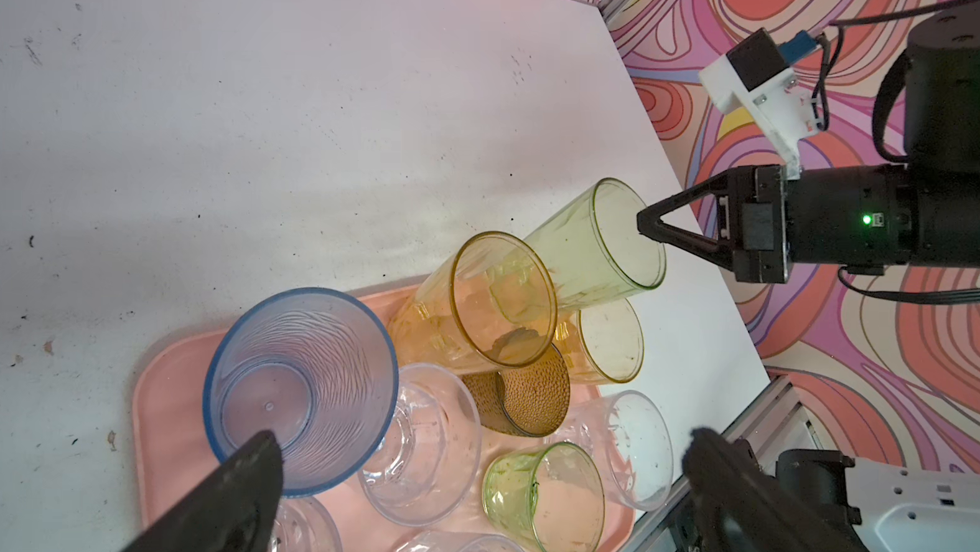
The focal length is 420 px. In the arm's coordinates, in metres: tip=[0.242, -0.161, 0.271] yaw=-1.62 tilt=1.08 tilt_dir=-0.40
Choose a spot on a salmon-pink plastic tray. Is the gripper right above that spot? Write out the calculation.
Salmon-pink plastic tray: pixel (175, 460)
Where the gripper would land: (325, 467)
Error right in the image ≈ -0.056 m
Error up in the image ≈ 0.005 m
Image right, in the arm's axes = (cos(yaw), sin(yaw)) = (cos(-1.62), sin(-1.62)) = (-0.049, -0.999)
Image up, in the arm's axes = (-sin(yaw), cos(yaw)) = (0.999, -0.049)
Move = error right · image right + error up · image up = -0.056 · (-0.049, -0.999) + 0.005 · (0.999, -0.049) = (0.008, 0.056) m
Target = tip + move = (0.242, -0.161) + (0.008, 0.056) = (0.250, -0.105) m
Distance to move = √(0.008² + 0.056²) = 0.057 m
Lined up (within 0.02 m)? 0.057 ≥ 0.02, so no
